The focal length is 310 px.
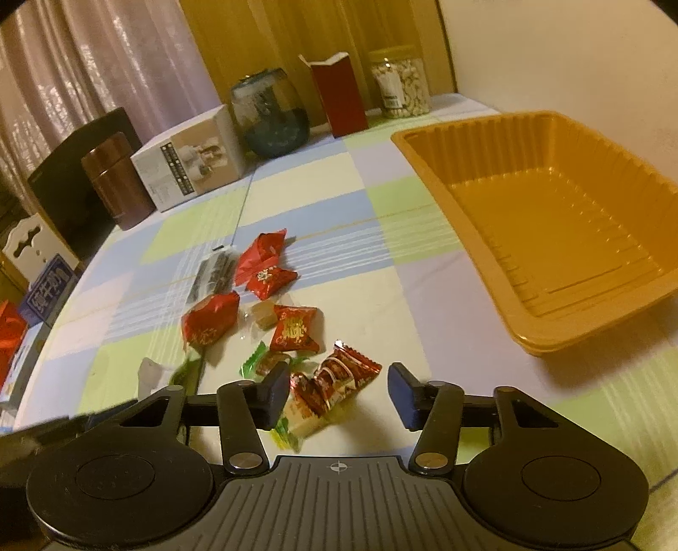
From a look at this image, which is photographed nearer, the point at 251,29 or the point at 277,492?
the point at 277,492

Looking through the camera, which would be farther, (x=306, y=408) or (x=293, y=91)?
(x=293, y=91)

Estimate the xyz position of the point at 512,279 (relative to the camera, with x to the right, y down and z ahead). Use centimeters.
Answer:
(12.8, -1.0, 20.8)

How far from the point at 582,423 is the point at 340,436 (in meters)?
0.14

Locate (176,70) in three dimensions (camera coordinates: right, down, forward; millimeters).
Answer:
(-755, -1037, 1067)

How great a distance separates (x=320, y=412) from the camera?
0.553ft

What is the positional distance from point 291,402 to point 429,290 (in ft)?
0.41

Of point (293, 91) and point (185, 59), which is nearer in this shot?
point (293, 91)

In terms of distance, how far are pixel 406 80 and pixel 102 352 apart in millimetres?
626

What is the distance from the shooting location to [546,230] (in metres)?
0.23

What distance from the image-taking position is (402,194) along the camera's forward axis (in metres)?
0.33

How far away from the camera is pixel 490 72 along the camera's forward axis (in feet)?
1.39

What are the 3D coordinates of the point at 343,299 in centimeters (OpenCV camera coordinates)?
(0.4, 0.5, 24.8)

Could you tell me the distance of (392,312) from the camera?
22.4 centimetres

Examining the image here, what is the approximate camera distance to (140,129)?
122.3 centimetres

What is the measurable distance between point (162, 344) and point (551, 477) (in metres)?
0.32

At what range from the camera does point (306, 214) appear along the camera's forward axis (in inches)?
14.22

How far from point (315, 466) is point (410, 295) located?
186 mm

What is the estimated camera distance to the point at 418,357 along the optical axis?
0.19m

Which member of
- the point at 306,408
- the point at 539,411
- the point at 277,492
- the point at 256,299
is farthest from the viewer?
the point at 256,299

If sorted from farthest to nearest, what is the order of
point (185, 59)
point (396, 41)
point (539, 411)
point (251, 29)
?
point (185, 59) → point (396, 41) → point (251, 29) → point (539, 411)

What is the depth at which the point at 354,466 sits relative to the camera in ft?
0.19

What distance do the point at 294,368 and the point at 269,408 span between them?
0.12 metres
